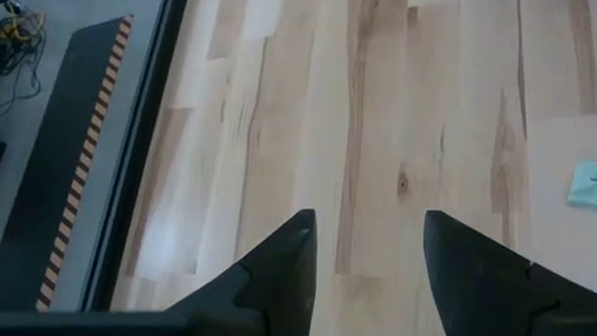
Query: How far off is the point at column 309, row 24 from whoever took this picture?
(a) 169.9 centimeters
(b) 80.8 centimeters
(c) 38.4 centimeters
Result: (c) 38.4 centimeters
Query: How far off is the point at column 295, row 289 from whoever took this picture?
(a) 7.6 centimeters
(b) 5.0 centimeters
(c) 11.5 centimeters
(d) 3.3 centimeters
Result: (a) 7.6 centimeters
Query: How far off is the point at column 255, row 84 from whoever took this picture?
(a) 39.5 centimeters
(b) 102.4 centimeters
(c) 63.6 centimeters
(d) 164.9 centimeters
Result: (a) 39.5 centimeters
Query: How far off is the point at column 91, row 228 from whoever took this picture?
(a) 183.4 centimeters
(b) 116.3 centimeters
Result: (a) 183.4 centimeters
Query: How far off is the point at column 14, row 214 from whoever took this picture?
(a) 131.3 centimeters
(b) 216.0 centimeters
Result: (b) 216.0 centimeters
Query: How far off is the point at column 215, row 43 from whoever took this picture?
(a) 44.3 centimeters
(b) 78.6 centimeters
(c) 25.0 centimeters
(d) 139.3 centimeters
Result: (a) 44.3 centimeters
